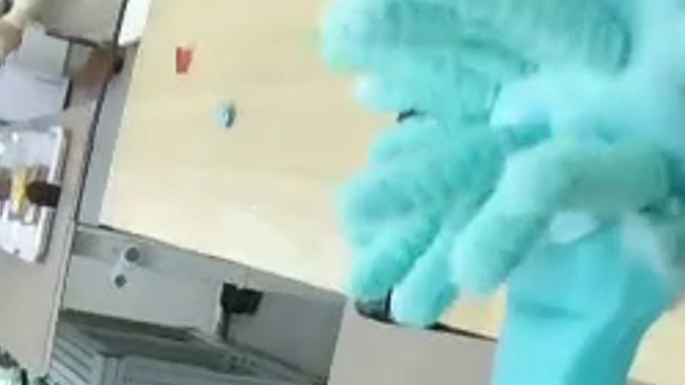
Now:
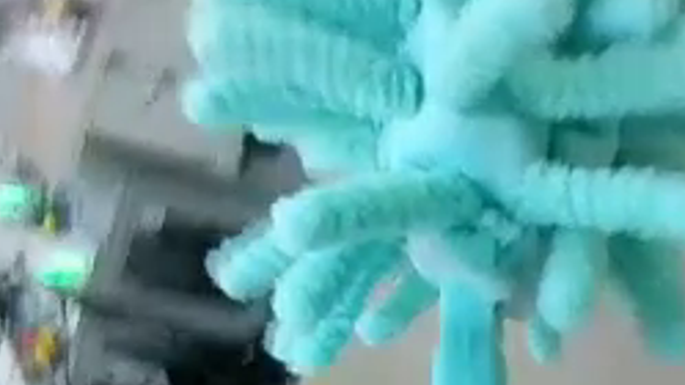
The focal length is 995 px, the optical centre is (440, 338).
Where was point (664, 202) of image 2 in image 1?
moved
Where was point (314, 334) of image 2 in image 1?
moved
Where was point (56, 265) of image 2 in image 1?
out of view
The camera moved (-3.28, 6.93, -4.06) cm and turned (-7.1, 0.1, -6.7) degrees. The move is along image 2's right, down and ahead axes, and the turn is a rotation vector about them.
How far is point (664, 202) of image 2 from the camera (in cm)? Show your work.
In image 1: it moved, so can't triangulate
Depth by eye ≈ 10.9 cm
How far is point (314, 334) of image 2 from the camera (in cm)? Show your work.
In image 1: it moved, so can't triangulate
Depth by eye ≈ 12.7 cm
